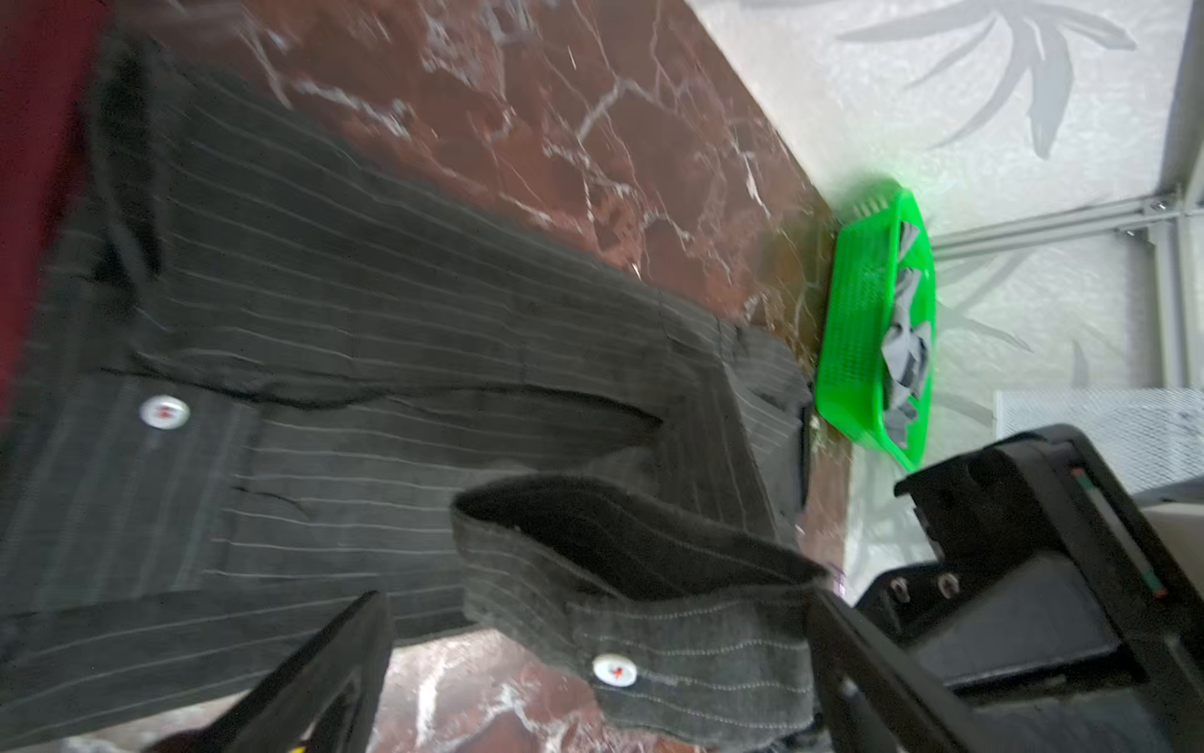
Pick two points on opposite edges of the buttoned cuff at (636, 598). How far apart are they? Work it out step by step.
Physical span ≈ 5.6 cm
Endpoints: (602, 707), (666, 505)
Apparent span = sqrt((666 - 602)^2 + (707 - 505)^2) = 212 px
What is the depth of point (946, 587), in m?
0.124
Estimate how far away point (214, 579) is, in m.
0.175
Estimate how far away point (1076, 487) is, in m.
0.111
